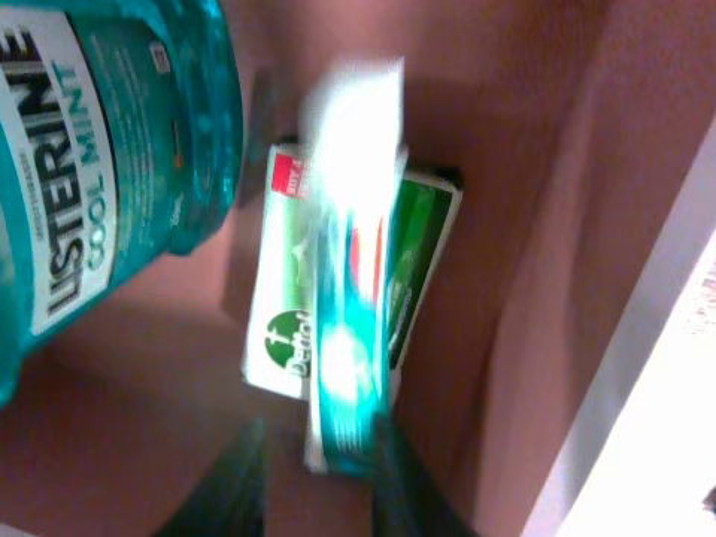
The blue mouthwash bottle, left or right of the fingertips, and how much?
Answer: 4.4 centimetres left
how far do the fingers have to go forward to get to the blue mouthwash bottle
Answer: about 0.9 centimetres
